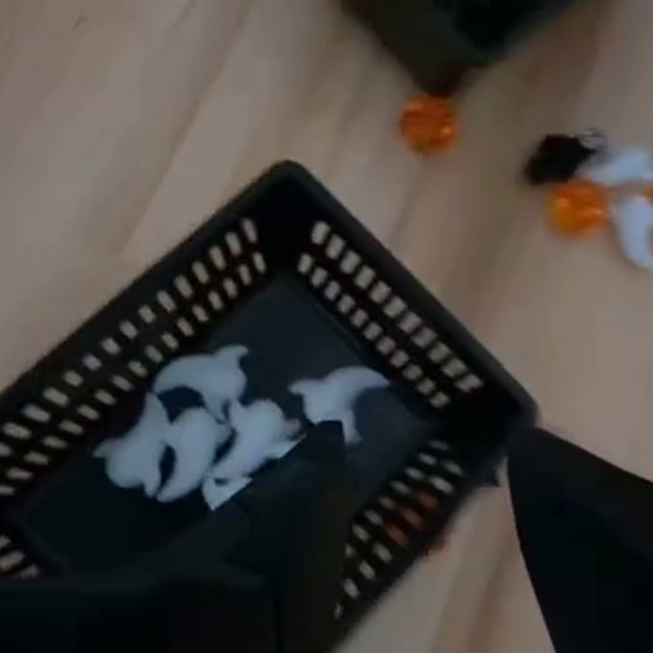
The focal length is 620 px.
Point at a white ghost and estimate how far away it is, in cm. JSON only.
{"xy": [212, 374], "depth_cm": 21.4}
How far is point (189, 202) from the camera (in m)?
0.234
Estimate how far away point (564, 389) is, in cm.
25.1
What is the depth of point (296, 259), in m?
0.225
